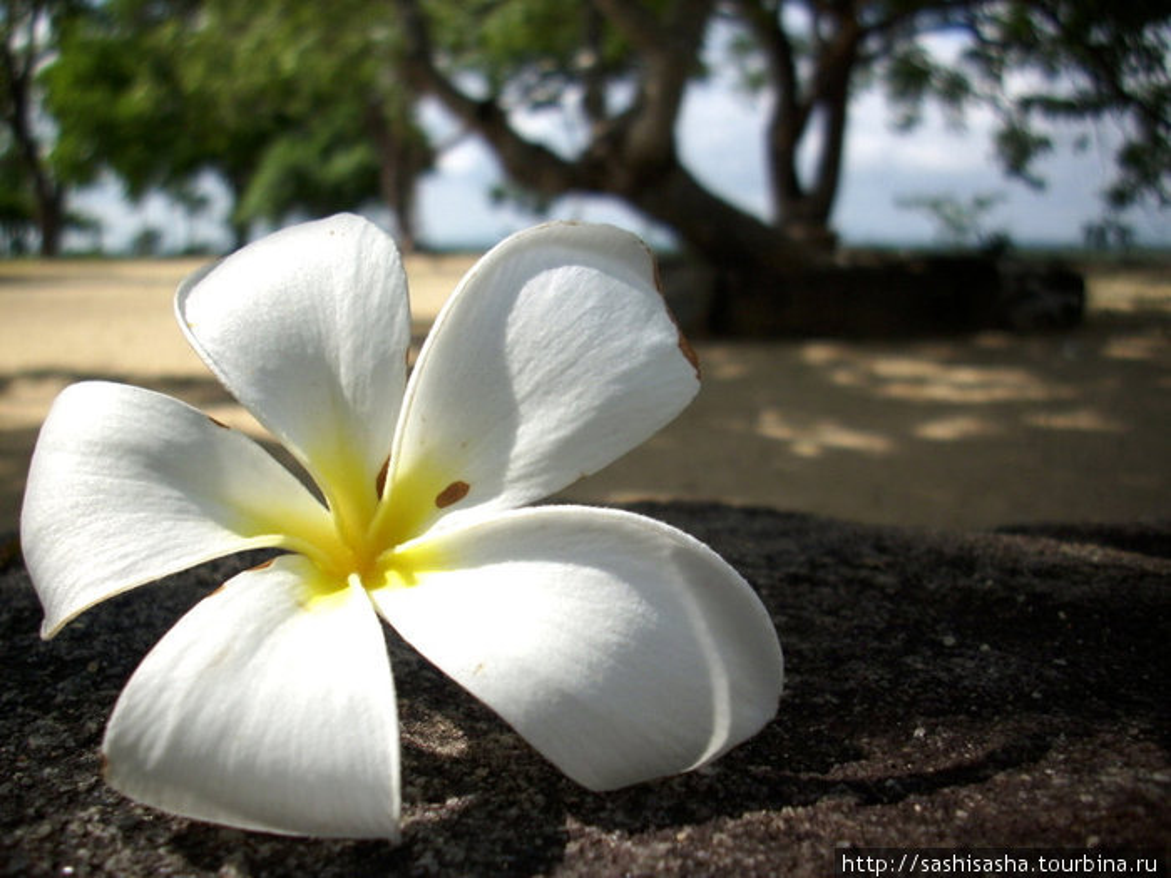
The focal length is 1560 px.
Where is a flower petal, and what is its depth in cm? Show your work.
Location: (596, 638)
Opposite edges: (375, 591), (777, 701)
Apparent size = √((777 − 375)² + (701 − 591)²) = 417 px
True size ≈ 4.0 cm
Distance = focal length × true size / apparent size = 1560 × 4.0 / 417 = 15.0 cm
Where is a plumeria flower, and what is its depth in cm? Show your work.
Location: (397, 530)
Opposite edges: (22, 537), (711, 551)
Apparent size = √((711 − 22)² + (551 − 537)²) = 689 px
True size ≈ 7.0 cm
Distance = focal length × true size / apparent size = 1560 × 7.0 / 689 = 15.8 cm
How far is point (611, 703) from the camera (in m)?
0.146
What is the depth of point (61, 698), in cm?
18.4
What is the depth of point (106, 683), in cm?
18.8
